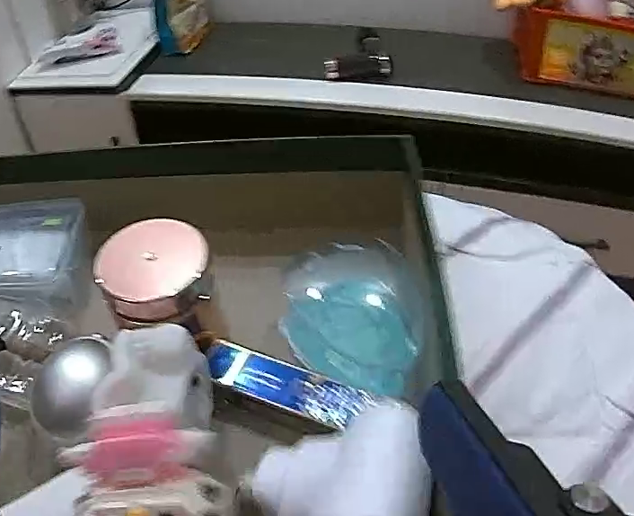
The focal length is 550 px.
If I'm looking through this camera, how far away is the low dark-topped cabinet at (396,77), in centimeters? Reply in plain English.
Roughly 102.6 cm.
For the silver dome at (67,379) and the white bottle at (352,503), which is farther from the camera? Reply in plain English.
I'd go with the silver dome.
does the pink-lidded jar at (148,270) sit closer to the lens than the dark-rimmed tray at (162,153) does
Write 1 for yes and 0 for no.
1
